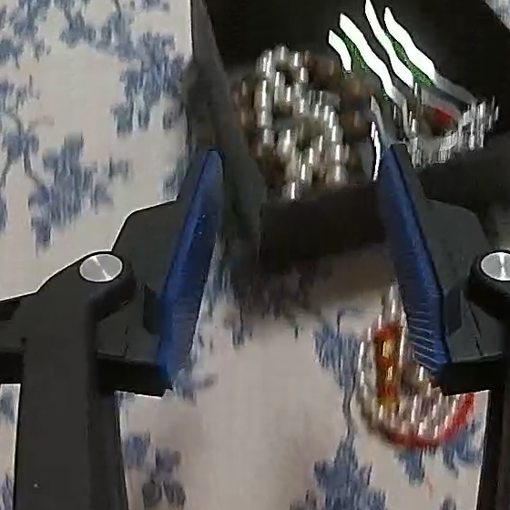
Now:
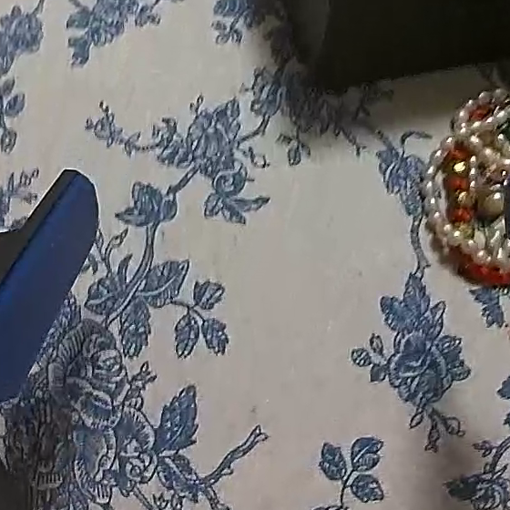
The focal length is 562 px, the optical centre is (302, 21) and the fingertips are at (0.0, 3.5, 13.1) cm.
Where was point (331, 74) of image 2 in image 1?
[273, 257]
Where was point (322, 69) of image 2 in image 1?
[264, 255]
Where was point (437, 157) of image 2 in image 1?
[368, 335]
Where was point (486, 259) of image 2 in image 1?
[410, 425]
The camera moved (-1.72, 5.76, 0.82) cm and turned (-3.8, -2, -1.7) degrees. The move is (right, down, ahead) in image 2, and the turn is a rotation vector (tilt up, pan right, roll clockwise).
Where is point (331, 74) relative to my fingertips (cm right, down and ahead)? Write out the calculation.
In image 1: (273, 257)
Lens distortion: too large to triangulate
Estimated depth ~ 18.9 cm
Right of the camera = (x - centre x) * depth / focal length = (331 - 302) * 18.9 / 562 = 1.0 cm
Down from the camera = (y - centre y) * depth / focal length = (74 - 21) * 18.9 / 562 = 1.8 cm
Offset = (right, down, depth) - fingertips = (1.0, 1.8, 18.9) - (0.0, 3.5, 13.1) = (1.0, -1.7, 5.8) cm
Between the fingers? no
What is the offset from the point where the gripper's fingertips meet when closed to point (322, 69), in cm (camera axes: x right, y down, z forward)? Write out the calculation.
In image 1: (264, 255)
Lens distortion: too large to triangulate
Estimated depth ~ 18.7 cm
Right of the camera = (x - centre x) * depth / focal length = (322 - 302) * 18.7 / 562 = 0.7 cm
Down from the camera = (y - centre y) * depth / focal length = (69 - 21) * 18.7 / 562 = 1.6 cm
Offset = (right, down, depth) - fingertips = (0.7, 1.6, 18.7) - (0.0, 3.5, 13.1) = (0.7, -1.9, 5.6) cm
Between the fingers? no
